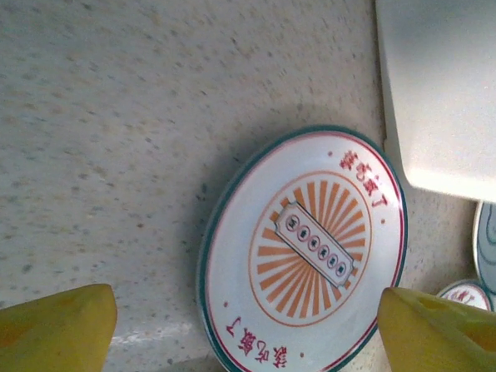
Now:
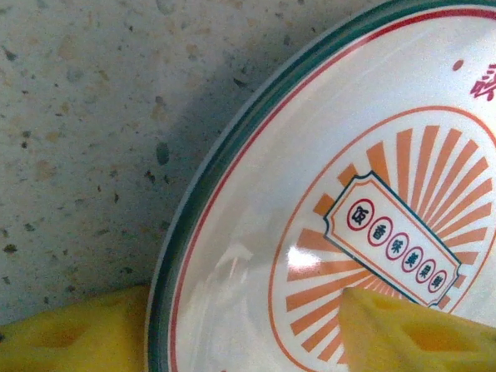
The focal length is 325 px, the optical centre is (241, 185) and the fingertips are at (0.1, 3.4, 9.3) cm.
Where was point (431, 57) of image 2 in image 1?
[318, 150]
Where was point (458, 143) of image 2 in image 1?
[339, 190]
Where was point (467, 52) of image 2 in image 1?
[333, 148]
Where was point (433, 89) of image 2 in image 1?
[321, 163]
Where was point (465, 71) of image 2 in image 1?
[334, 156]
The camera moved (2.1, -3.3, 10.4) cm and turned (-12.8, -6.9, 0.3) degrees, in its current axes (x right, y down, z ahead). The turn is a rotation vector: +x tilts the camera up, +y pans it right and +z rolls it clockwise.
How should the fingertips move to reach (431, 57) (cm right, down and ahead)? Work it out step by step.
Same point in image 1: (318, 150)
Lens distortion: small
Without the rotation = (318, 150) rotated by (12.8, 6.9, -0.3) degrees = (366, 70)
Shift in x = 366 - 431 = -65 px
Pixels from centre = 366 - 241 = 125 px
Depth = (focal length * move right - pixels from centre * move ahead) / shift = (325 * 2.1 - 125 * 10.4) / (-65) = (682.5 - 1300) / (-65) = -617.5 / (-65) = 9.5 cm
Right of the camera = (x - centre x) * depth / focal length = (431 - 241) * 9.5 / 325 = 5.6 cm
Down from the camera = (y - centre y) * depth / focal length = (57 - 185) * 9.5 / 325 = -3.7 cm
Offset = (right, down, depth) - fingertips = (5.6, -3.7, 9.5) - (0.1, 3.4, 9.3) = (5.5, -7.1, 0.2) cm
Would the fingertips close on that exact spot? no
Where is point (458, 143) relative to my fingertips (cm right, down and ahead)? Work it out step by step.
Same point in image 1: (339, 190)
Lens distortion: small
Without the rotation = (339, 190) rotated by (12.8, 6.9, -0.3) degrees = (386, 114)
Shift in x = 386 - 458 = -72 px
Pixels from centre = 386 - 241 = 145 px
Depth = (focal length * move right - pixels from centre * move ahead) / shift = (325 * 2.1 - 145 * 10.4) / (-72) = (682.5 - 1508) / (-72) = -825.5 / (-72) = 11.5 cm
Right of the camera = (x - centre x) * depth / focal length = (458 - 241) * 11.5 / 325 = 7.7 cm
Down from the camera = (y - centre y) * depth / focal length = (143 - 185) * 11.5 / 325 = -1.5 cm
Offset = (right, down, depth) - fingertips = (7.7, -1.5, 11.5) - (0.1, 3.4, 9.3) = (7.6, -4.9, 2.2) cm
Would the fingertips close on that exact spot? no
